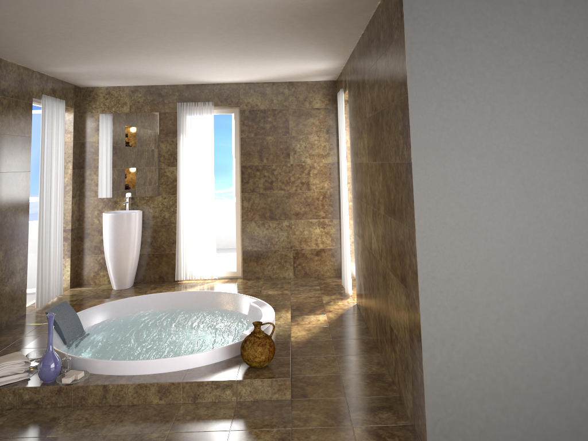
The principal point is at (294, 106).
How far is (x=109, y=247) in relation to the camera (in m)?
5.85

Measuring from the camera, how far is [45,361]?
308cm

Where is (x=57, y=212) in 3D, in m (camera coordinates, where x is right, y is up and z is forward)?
(-2.68, -1.21, 5.62)

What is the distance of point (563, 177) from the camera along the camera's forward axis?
2.59 m

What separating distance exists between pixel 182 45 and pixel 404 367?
3030mm

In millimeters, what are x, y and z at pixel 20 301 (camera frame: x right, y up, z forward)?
(-2705, -1932, 4906)

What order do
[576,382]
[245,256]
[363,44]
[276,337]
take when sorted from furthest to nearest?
[245,256] → [363,44] → [276,337] → [576,382]

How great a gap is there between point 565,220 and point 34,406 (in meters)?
3.26

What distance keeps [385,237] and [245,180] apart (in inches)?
126

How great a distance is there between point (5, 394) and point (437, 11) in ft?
11.3

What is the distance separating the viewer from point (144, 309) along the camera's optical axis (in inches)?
186

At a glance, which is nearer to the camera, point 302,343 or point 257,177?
point 302,343

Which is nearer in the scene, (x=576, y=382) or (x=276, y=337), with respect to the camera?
(x=576, y=382)

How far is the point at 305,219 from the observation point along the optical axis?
6307 mm

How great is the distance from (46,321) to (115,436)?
8.17ft

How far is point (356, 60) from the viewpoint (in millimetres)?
4577

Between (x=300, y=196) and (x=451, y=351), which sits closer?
(x=451, y=351)

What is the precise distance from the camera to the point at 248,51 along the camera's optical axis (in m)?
4.69

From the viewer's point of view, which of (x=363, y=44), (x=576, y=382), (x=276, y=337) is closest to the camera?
(x=576, y=382)

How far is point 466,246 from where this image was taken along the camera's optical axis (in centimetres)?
255

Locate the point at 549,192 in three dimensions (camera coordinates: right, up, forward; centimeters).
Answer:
(133, -45, 258)

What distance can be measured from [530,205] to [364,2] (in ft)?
5.30

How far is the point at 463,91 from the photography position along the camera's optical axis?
104 inches
